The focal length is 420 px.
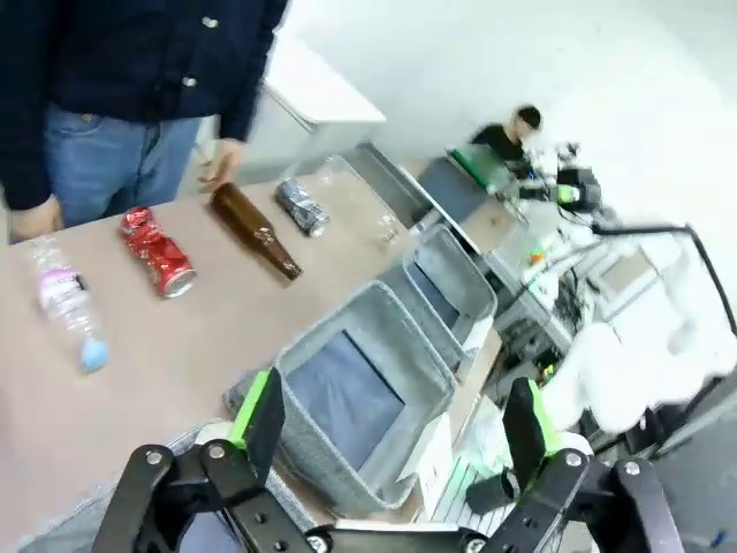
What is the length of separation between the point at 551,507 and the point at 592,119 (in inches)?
118.47

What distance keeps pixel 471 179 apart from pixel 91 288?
1.736 meters

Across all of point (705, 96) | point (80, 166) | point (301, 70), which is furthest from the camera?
point (705, 96)

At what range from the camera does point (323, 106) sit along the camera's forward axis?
1275 mm

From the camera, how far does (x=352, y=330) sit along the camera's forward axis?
25.87 inches

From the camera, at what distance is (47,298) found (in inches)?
13.77

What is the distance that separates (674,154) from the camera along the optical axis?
2229 mm

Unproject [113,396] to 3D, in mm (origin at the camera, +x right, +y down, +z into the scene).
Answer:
(-276, 124, 382)

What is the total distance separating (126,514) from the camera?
6.9 cm

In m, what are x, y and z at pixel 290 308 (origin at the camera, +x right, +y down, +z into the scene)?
(-0.121, 0.040, 0.640)

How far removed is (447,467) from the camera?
56.8cm

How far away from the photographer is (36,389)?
32.3 cm

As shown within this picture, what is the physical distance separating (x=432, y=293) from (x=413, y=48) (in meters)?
2.413

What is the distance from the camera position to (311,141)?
1.573 m

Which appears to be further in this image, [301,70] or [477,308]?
[301,70]

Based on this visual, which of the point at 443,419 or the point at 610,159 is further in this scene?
the point at 610,159

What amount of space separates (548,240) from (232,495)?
9.131ft

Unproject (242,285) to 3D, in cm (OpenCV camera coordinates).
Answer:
(-18.9, 0.4, 60.5)

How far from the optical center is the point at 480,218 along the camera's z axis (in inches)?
82.32

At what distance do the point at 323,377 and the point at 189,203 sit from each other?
1.165ft

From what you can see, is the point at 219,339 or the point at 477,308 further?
the point at 477,308

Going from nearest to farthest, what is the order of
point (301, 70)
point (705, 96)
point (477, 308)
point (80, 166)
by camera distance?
point (80, 166) < point (477, 308) < point (301, 70) < point (705, 96)

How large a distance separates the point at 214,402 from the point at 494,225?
1.973 m
